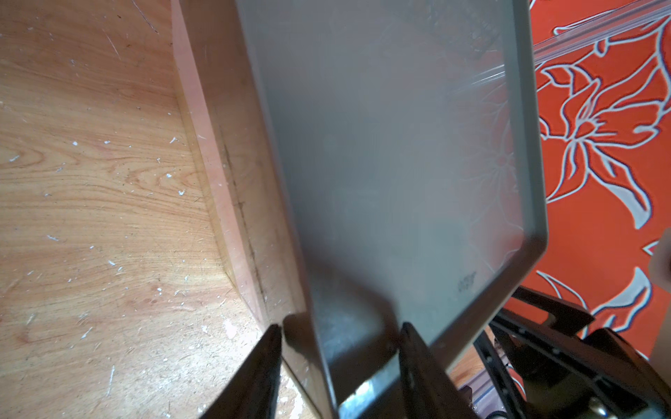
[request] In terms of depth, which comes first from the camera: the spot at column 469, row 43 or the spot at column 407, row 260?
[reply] the spot at column 407, row 260
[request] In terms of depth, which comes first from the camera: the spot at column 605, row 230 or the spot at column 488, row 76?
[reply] the spot at column 488, row 76
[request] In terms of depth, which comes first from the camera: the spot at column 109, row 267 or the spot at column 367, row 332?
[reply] the spot at column 367, row 332
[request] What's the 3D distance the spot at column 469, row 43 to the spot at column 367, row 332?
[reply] approx. 13.7cm
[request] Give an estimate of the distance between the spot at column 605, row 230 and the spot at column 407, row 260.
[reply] approx. 69.8cm
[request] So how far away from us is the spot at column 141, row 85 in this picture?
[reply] approx. 21.0cm
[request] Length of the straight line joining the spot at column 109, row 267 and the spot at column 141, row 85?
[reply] approx. 15.1cm
